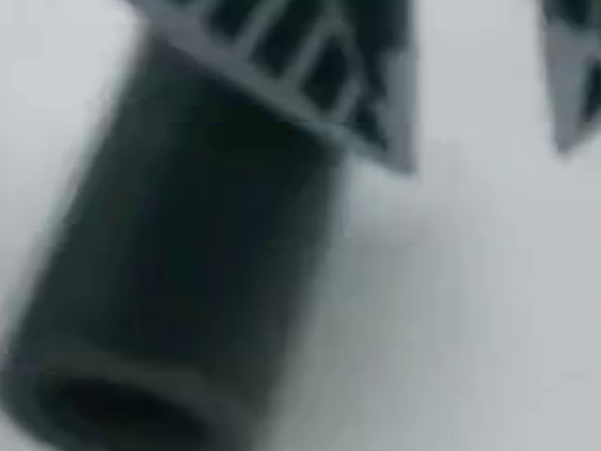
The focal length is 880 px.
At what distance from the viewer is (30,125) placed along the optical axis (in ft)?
0.471

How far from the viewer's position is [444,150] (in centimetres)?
13.8

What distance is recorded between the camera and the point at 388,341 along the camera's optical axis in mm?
153

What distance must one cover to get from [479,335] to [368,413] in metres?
0.025

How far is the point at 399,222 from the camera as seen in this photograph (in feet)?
0.472

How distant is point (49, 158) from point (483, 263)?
7.3 cm

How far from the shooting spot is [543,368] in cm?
15.2

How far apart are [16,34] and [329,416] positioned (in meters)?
0.083

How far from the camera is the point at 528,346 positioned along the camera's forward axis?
151 millimetres

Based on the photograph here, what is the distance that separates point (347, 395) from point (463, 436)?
23 mm

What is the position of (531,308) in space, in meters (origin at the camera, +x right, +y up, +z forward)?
(0.039, -0.014, 0.148)

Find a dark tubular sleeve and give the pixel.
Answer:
(172, 280)

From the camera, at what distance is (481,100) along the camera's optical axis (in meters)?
0.135

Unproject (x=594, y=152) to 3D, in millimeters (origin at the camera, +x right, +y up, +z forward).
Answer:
(46, 11, 137)

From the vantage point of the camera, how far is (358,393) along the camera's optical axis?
157 millimetres
